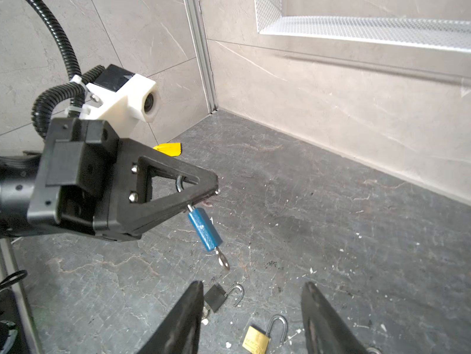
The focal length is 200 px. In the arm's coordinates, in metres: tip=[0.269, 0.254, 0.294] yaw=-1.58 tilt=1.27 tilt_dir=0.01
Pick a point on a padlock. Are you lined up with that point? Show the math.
Padlock: pixel (256, 341)
Going straight down, the gripper lands: below the image
Gap right in the image ≈ -0.007 m
Gap up in the image ≈ 0.022 m
Image right, in the arm's axes = (cos(yaw), sin(yaw)) = (cos(-1.58), sin(-1.58)) = (-0.009, -1.000)
Image up, in the arm's axes = (-sin(yaw), cos(yaw)) = (1.000, -0.009)
Move = gap right × image right + gap up × image up = -0.007 × (-0.009, -1.000) + 0.022 × (1.000, -0.009) = (0.022, 0.007) m
Goal = tip + move = (0.269, 0.254) + (0.022, 0.007) = (0.291, 0.261) m
Distance to move = √(0.022² + 0.007²) = 0.023 m
Lined up (within 0.02 m)? 0.023 ≥ 0.02, so no
